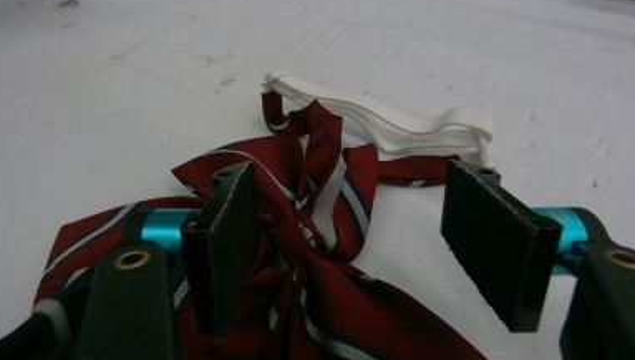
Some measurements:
In the comparison between pixel (x=383, y=83) and pixel (x=50, y=196), the closer to the camera is pixel (x=50, y=196).
The z-distance from the camera to pixel (x=556, y=123) is 17.0 cm.
Between pixel (x=375, y=55) and pixel (x=405, y=354), the greater distance from the camera belongs to pixel (x=375, y=55).
The segment joining pixel (x=50, y=196) and pixel (x=15, y=80) has a length of 13.6 cm.
Weighing pixel (x=435, y=151) against pixel (x=15, y=80) for camera distance, the nearer is pixel (x=435, y=151).
The distance from pixel (x=556, y=123) to pixel (x=375, y=55) is 10.6 cm.
